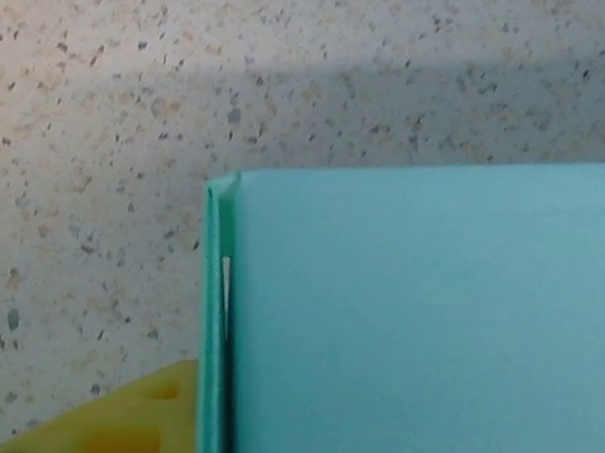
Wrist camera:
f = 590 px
Which is farther from the spot the photo was taken from, the teal panel at <458, 349> or point <72, 390>?
point <72, 390>

Which is farther from the spot the photo was taken from, point <125, 57> or point <265, 408>?
point <125, 57>

Which is farther from the spot the photo was taken from, point <85, 417> or point <258, 72>?
point <258, 72>

Depth estimate for point <414, 104>, please. Use m.
0.184

How far away does point <401, 56> sit from the point where this was shot, in m?
0.189

